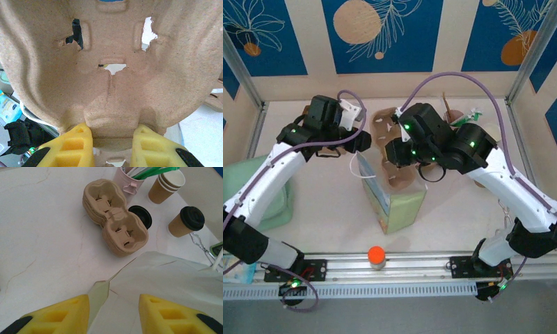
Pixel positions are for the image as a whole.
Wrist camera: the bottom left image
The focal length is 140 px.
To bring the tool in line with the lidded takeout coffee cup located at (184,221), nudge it right.
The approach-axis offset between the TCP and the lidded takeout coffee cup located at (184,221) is thirty-six centimetres.
